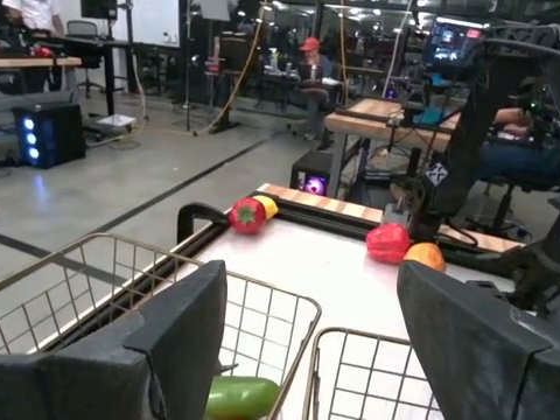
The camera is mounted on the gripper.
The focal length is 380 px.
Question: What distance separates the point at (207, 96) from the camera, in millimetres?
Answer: 5034 mm

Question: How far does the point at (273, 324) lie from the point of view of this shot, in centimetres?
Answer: 52.1 cm

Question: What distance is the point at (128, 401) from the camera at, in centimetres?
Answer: 5.2 cm

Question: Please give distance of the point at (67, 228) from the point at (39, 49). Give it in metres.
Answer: 1.943 m

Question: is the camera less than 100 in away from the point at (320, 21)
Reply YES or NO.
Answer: NO

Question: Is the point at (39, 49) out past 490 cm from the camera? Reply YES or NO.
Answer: NO

